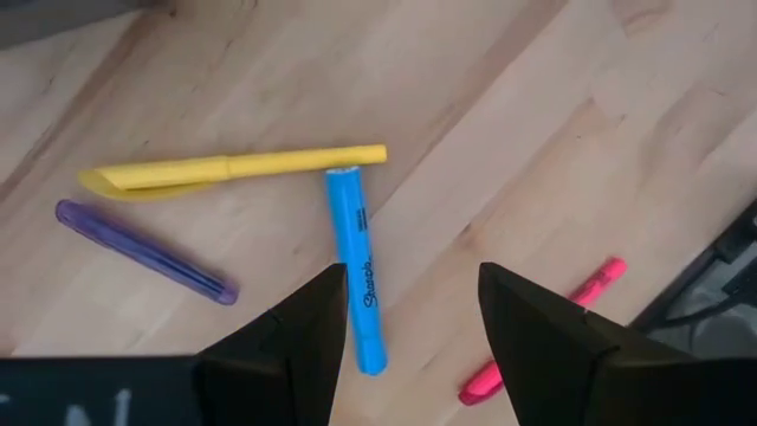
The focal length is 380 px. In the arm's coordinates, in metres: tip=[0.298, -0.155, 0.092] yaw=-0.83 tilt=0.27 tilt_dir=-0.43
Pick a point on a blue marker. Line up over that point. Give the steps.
Blue marker: at (343, 178)
Where the gripper would land: (360, 216)
Gap right in the image ≈ -0.007 m
Gap up in the image ≈ 0.019 m
Image right, in the arm's axes = (cos(yaw), sin(yaw)) = (cos(-0.83), sin(-0.83)) = (0.675, -0.738)
Image up, in the arm's axes = (-sin(yaw), cos(yaw)) = (0.738, 0.675)
Move = gap right × image right + gap up × image up = -0.007 × (0.675, -0.738) + 0.019 × (0.738, 0.675) = (0.009, 0.018) m
New position = tip + move = (0.298, -0.155) + (0.009, 0.018) = (0.307, -0.137) m
Distance to move = √(0.009² + 0.018²) = 0.02012 m
Already lined up (within 0.02 m)? 0.02012 ≥ 0.02, so no
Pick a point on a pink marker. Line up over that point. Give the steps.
Pink marker: at (485, 383)
Where the gripper would land: (360, 216)
Gap right in the image ≈ 0.084 m
Gap up in the image ≈ -0.122 m
Image right, in the arm's axes = (cos(yaw), sin(yaw)) = (cos(-0.83), sin(-0.83)) = (0.675, -0.738)
Image up, in the arm's axes = (-sin(yaw), cos(yaw)) = (0.738, 0.675)
Move = gap right × image right + gap up × image up = 0.084 × (0.675, -0.738) + (-0.122) × (0.738, 0.675) = (-0.033, -0.144) m
New position = tip + move = (0.298, -0.155) + (-0.033, -0.144) = (0.265, -0.299) m
Distance to move = √((-0.033)² + (-0.144)²) = 0.148 m
Already lined up (within 0.02 m)? 0.148 ≥ 0.02, so no
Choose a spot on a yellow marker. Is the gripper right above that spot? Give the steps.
Yellow marker: at (161, 179)
Where the gripper would land: (360, 216)
Gap right in the image ≈ -0.090 m
Gap up in the image ≈ 0.020 m
Image right, in the arm's axes = (cos(yaw), sin(yaw)) = (cos(-0.83), sin(-0.83)) = (0.675, -0.738)
Image up, in the arm's axes = (-sin(yaw), cos(yaw)) = (0.738, 0.675)
Move = gap right × image right + gap up × image up = -0.090 × (0.675, -0.738) + 0.020 × (0.738, 0.675) = (-0.046, 0.080) m
New position = tip + move = (0.298, -0.155) + (-0.046, 0.080) = (0.252, -0.075) m
Distance to move = √((-0.046)² + 0.080²) = 0.092 m
Lined up (within 0.02 m)? 0.092 ≥ 0.02, so no
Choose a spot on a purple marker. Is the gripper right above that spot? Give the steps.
Purple marker: at (77, 214)
Where the gripper would land: (360, 216)
Gap right in the image ≈ -0.128 m
Gap up in the image ≈ 0.004 m
Image right, in the arm's axes = (cos(yaw), sin(yaw)) = (cos(-0.83), sin(-0.83)) = (0.675, -0.738)
Image up, in the arm's axes = (-sin(yaw), cos(yaw)) = (0.738, 0.675)
Move = gap right × image right + gap up × image up = -0.128 × (0.675, -0.738) + 0.004 × (0.738, 0.675) = (-0.083, 0.097) m
New position = tip + move = (0.298, -0.155) + (-0.083, 0.097) = (0.215, -0.058) m
Distance to move = √((-0.083)² + 0.097²) = 0.128 m
Lined up (within 0.02 m)? 0.128 ≥ 0.02, so no
